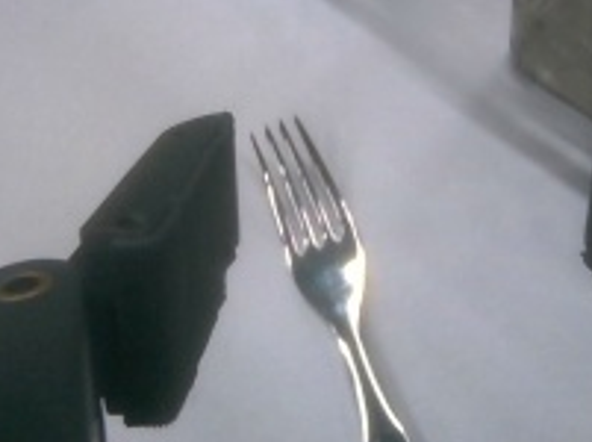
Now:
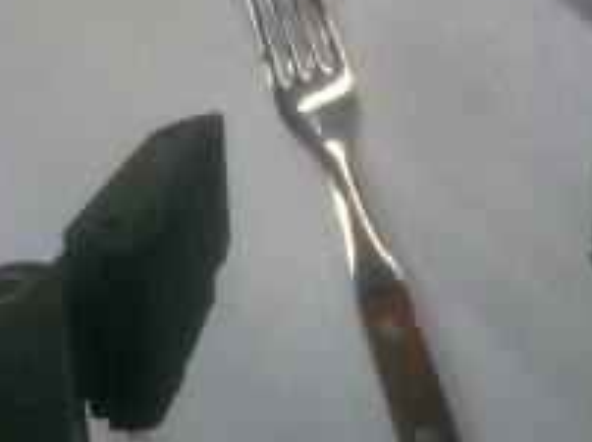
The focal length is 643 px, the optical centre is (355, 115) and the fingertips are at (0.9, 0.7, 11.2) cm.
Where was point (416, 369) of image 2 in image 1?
out of view
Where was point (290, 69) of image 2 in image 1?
[305, 244]
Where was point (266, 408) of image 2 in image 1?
out of view
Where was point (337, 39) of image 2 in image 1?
[349, 216]
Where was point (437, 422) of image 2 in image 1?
out of view
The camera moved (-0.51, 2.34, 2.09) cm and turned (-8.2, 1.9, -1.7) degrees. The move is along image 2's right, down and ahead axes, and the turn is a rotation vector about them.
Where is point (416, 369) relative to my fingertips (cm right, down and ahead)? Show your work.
In image 1: out of view, so can't triangulate
Depth ~ 15.9 cm
Right of the camera = (x - centre x) * depth / focal length = (416 - 355) * 15.9 / 643 = 1.5 cm
Down from the camera = (y - centre y) * depth / focal length = (369 - 115) * 15.9 / 643 = 6.3 cm
Offset = (right, down, depth) - fingertips = (1.5, 6.3, 15.9) - (0.9, 0.7, 11.2) = (0.6, 5.6, 4.7) cm
Is that point where the fingertips would close? no
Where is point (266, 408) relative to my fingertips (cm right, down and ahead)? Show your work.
In image 1: out of view, so can't triangulate
Depth ~ 16.9 cm
Right of the camera = (x - centre x) * depth / focal length = (266 - 355) * 16.9 / 643 = -2.3 cm
Down from the camera = (y - centre y) * depth / focal length = (408 - 115) * 16.9 / 643 = 7.7 cm
Offset = (right, down, depth) - fingertips = (-2.3, 7.7, 16.9) - (0.9, 0.7, 11.2) = (-3.2, 7.0, 5.7) cm
Is that point where the fingertips would close? no
